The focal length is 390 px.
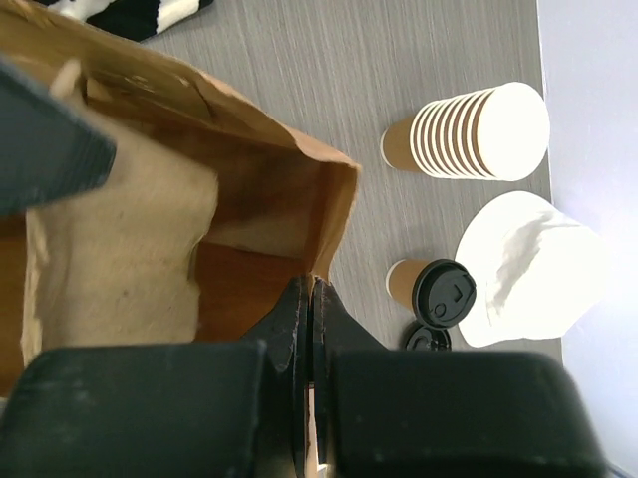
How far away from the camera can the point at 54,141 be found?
80mm

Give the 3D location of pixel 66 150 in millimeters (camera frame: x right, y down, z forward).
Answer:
(-54, -19, 82)

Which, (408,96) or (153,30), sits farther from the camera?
(408,96)

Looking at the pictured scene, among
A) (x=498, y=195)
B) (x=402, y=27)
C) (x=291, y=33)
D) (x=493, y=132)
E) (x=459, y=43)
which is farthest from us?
(x=498, y=195)

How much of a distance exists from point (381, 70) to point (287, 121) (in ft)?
0.495

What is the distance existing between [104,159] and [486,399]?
95mm

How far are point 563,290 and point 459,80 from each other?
33.0 centimetres

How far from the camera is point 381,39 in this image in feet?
1.676

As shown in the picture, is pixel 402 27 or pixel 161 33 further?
pixel 402 27

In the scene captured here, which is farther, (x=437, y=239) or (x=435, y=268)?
(x=437, y=239)

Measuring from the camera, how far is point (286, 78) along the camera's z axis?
1.541 feet

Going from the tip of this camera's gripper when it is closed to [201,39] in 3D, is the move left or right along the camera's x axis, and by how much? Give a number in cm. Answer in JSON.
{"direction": "left", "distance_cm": 12.9}

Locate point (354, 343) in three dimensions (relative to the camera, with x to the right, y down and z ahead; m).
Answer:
(0.007, 0.022, 0.083)

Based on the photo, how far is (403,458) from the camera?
0.029 m

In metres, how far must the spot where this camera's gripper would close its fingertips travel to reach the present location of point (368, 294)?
0.412

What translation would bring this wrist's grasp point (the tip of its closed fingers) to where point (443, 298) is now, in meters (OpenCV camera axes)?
(0.150, 0.054, 0.320)

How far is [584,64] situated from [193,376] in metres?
0.721

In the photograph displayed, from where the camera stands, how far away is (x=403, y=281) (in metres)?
0.507

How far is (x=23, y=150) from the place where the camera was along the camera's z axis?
74 millimetres

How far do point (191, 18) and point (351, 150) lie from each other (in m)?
0.239

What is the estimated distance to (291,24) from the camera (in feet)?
1.522

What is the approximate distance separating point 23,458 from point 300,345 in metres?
0.056

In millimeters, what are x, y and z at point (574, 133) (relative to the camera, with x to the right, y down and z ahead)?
(400, -165, 608)

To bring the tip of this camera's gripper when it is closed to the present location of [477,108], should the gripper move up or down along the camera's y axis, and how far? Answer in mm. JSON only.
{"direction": "up", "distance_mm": 137}

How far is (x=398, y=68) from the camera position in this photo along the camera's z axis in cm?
52.6

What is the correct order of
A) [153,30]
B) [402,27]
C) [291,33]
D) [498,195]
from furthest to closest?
[498,195] → [402,27] → [291,33] → [153,30]

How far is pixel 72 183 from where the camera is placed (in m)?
0.085
